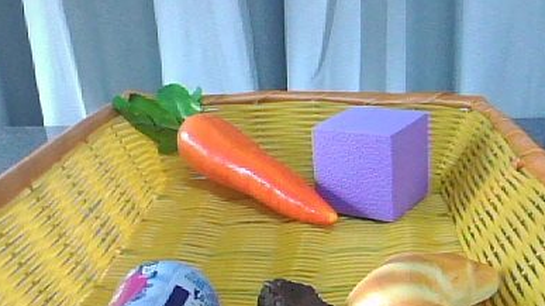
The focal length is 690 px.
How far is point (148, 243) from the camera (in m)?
0.438
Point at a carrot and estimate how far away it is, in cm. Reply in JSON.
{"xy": [211, 143], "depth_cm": 48.0}
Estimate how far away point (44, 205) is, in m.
0.366
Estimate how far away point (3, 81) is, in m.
0.767
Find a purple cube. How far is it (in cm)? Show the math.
Location: (371, 150)
Edge pixels: (314, 163), (428, 163)
Span in the image = 428 - 314 = 114 px
Real span ≈ 8.0 cm
Distance from the camera = focal length · real span / span in the image = 690 · 8.0 / 114 = 48.4 cm
